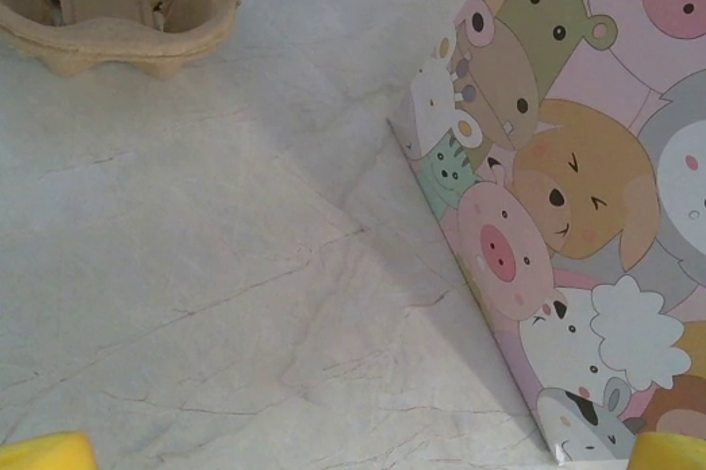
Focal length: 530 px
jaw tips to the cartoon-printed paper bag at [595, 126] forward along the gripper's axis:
12.7 cm.
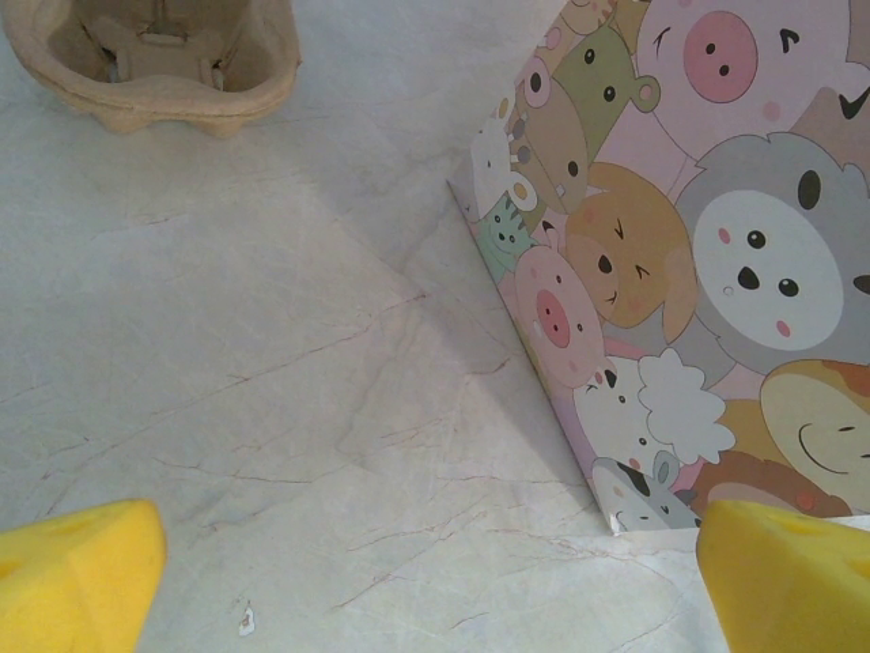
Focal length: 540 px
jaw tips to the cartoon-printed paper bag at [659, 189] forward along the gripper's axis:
11.6 cm.
